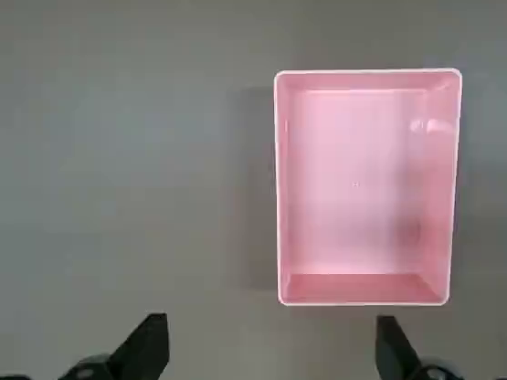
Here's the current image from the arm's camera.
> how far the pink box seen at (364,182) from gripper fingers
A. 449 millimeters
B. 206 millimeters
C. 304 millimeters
A
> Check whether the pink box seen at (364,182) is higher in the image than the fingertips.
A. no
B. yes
B
